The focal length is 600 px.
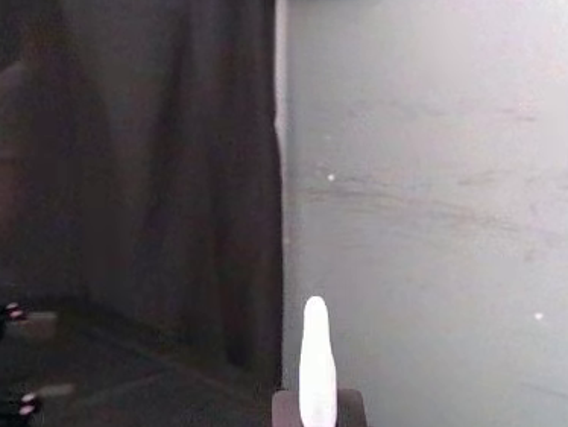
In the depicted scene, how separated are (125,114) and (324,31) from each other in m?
0.327

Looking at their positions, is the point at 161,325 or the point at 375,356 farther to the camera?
the point at 161,325

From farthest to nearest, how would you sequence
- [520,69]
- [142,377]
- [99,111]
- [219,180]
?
1. [219,180]
2. [99,111]
3. [520,69]
4. [142,377]

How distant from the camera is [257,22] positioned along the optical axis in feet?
3.039

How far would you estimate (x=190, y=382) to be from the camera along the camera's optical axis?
623 mm

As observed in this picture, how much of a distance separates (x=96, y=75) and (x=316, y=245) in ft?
1.393

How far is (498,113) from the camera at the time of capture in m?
0.739

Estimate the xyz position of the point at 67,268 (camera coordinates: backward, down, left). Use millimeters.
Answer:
(-902, 82, 327)

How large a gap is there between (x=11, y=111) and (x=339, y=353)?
60.5 cm

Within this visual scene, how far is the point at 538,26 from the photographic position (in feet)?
2.279

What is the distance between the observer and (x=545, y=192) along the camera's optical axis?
71.4 centimetres

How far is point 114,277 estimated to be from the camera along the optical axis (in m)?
0.931

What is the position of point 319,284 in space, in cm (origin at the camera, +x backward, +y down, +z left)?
(-96.8, 11.3, -5.7)

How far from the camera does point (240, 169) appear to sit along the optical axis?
3.123 feet

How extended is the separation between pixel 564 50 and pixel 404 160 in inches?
9.68

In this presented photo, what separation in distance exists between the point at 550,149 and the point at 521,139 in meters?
0.036

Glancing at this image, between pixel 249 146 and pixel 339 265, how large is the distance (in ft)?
0.765

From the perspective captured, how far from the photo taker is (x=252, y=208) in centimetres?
95.6

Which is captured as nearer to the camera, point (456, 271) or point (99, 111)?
point (456, 271)

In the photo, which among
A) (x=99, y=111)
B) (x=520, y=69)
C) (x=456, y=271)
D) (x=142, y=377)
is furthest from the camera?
(x=99, y=111)

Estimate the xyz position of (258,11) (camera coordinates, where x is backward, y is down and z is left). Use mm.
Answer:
(-925, -318, 40)

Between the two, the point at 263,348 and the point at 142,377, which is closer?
the point at 142,377

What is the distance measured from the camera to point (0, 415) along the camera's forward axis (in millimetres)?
368
